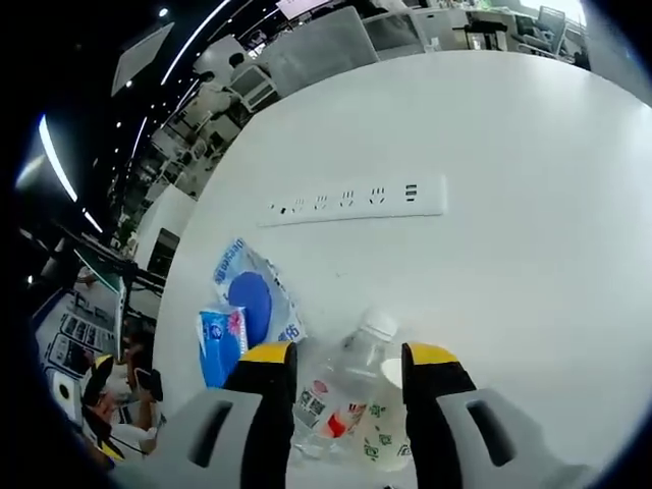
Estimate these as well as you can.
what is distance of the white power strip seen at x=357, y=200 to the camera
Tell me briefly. It's 277 millimeters away.
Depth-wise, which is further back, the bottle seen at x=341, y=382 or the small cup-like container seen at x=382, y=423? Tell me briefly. The bottle, it's more distant.
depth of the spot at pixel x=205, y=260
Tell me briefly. That's 410 millimeters.
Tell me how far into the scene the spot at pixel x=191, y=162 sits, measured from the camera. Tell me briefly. Its depth is about 3438 millimeters.
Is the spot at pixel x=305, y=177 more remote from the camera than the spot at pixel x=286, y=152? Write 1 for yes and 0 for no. 0
